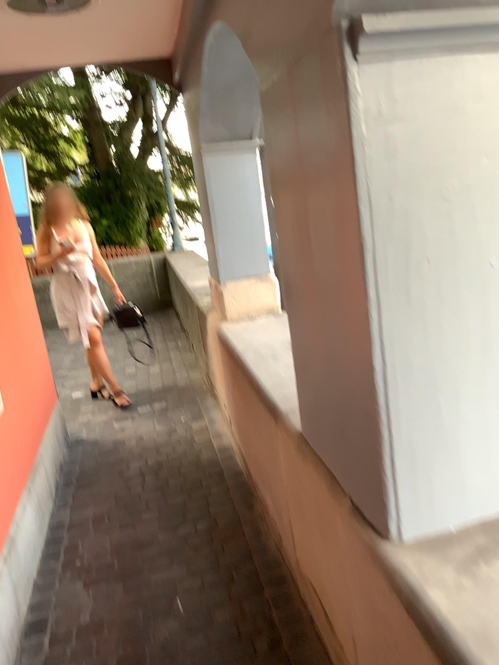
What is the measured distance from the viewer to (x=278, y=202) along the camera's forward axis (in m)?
1.40

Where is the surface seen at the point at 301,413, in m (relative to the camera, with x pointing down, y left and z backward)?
(0.23, -0.14, -1.54)

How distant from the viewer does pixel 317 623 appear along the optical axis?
68.0 inches

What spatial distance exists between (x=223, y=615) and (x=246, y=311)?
1652 mm

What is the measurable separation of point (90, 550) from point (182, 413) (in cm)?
147

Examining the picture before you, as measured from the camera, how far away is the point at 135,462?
315 cm

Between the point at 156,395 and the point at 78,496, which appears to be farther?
the point at 156,395

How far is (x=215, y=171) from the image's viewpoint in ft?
9.81

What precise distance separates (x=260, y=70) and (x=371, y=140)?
1.94 ft

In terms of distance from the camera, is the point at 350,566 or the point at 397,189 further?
the point at 350,566

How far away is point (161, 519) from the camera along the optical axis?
2559 millimetres

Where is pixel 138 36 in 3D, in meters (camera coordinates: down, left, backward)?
(-1.43, 0.55, -2.69)

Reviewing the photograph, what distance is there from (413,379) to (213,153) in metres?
2.24

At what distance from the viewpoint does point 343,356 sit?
115 cm

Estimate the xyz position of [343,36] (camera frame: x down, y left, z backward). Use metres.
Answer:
(-0.46, -0.14, -0.86)

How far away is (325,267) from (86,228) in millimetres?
3252

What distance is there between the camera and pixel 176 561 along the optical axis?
7.41 feet

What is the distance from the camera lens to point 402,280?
0.98m

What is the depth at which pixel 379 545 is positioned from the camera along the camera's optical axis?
43.3 inches

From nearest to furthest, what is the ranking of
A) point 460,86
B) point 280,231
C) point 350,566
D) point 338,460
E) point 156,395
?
point 460,86 → point 350,566 → point 338,460 → point 280,231 → point 156,395

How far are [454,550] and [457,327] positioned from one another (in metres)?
0.43

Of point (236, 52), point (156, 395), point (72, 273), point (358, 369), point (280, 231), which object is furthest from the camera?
point (156, 395)
